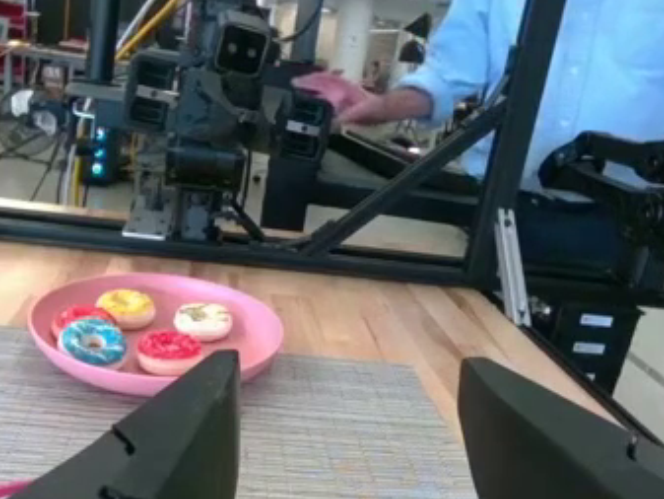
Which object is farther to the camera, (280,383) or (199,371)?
(280,383)

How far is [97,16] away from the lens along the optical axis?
801mm

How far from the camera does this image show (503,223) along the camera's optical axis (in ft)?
2.611

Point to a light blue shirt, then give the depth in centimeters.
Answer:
(633, 30), 89.7 centimeters

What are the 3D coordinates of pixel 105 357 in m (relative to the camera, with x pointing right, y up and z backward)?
(-0.167, -0.080, -0.459)

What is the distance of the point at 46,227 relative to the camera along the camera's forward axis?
71.8cm

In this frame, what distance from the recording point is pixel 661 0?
883mm

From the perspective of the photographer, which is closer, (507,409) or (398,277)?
(507,409)

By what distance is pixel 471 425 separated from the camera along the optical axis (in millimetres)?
98

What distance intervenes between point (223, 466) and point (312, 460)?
0.355 m

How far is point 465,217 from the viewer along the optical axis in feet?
2.719

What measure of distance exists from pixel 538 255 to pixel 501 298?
0.575 ft

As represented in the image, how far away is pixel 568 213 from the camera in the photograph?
37.14 inches

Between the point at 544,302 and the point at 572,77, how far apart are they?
32.3 cm

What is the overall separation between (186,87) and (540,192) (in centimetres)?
57.4

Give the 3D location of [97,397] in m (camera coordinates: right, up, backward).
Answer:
(-0.170, -0.107, -0.449)

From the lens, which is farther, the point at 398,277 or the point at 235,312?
the point at 398,277

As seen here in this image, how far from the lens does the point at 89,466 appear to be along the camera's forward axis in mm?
67
